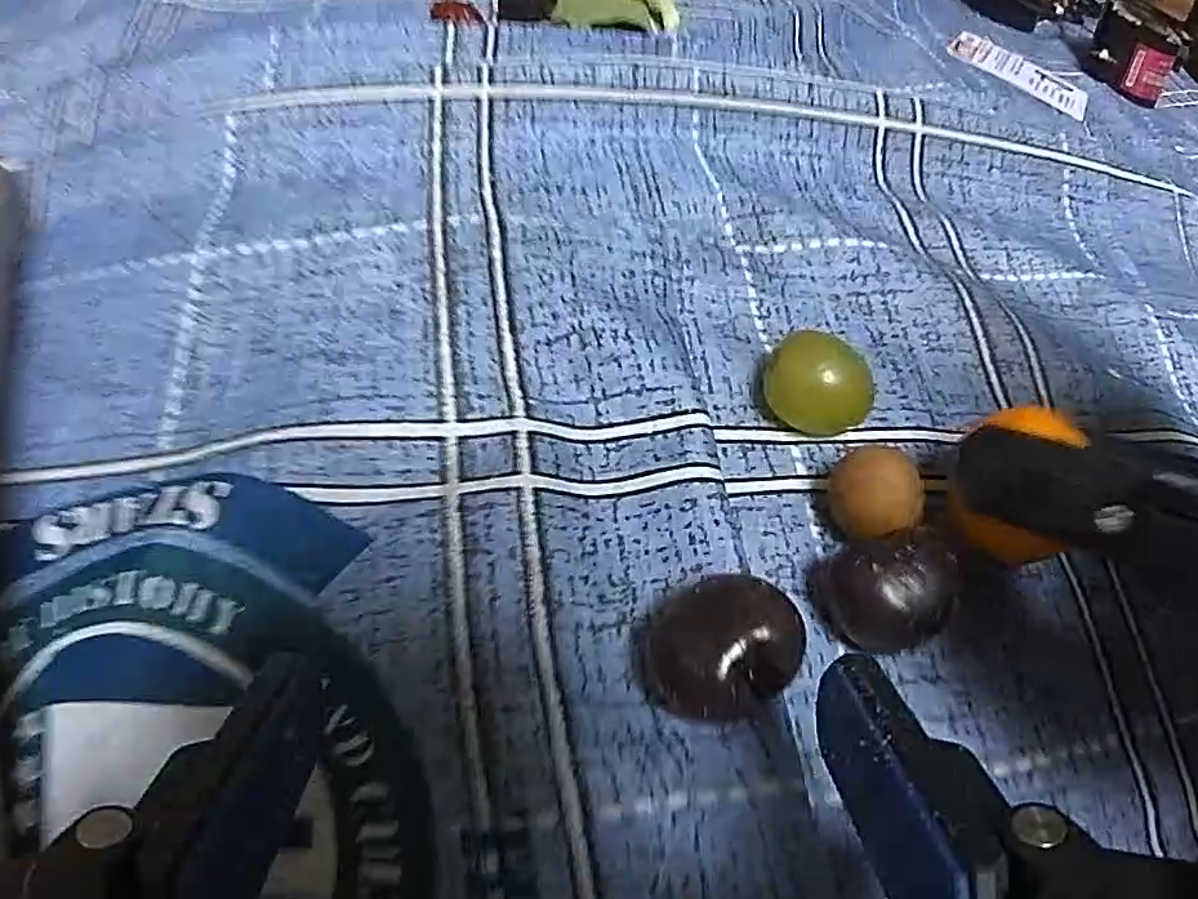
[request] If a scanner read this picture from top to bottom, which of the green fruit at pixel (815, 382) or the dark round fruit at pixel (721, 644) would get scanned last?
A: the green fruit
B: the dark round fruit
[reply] B
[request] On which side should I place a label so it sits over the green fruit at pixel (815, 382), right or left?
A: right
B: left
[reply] A
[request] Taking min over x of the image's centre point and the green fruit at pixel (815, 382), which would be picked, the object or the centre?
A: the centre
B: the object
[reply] A
